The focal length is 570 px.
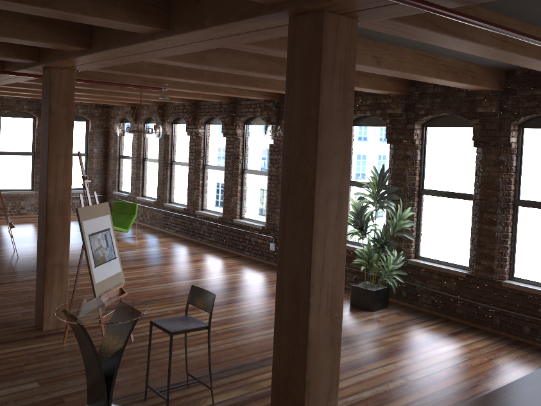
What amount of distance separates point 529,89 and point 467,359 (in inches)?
131

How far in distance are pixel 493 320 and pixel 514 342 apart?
1.42 feet

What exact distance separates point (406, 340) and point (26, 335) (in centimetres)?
449

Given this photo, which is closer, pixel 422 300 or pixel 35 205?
pixel 422 300

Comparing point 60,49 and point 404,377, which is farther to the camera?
point 404,377

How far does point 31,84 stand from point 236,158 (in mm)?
4190

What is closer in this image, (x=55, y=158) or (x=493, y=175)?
(x=55, y=158)

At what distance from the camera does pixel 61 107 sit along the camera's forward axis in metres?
6.56

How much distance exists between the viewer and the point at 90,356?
4619mm

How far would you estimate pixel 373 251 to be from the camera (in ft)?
26.7

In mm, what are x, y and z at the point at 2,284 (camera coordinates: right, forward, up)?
(-4053, 8687, -1225)

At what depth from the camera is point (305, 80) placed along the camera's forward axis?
3200 mm

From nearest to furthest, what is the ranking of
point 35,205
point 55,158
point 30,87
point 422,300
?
point 55,158, point 422,300, point 30,87, point 35,205

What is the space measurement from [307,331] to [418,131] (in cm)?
576

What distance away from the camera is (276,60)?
262 inches

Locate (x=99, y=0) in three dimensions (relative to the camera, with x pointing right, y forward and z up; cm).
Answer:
(-115, 374, 136)

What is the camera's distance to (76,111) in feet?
52.1

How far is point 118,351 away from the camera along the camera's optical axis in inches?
184

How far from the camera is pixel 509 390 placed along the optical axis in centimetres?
442

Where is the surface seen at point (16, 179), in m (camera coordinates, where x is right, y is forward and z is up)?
(-6.85, 15.27, 0.63)

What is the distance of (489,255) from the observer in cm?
755

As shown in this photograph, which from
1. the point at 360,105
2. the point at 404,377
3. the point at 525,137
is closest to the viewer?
the point at 404,377

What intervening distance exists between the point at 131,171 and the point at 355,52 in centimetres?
1294
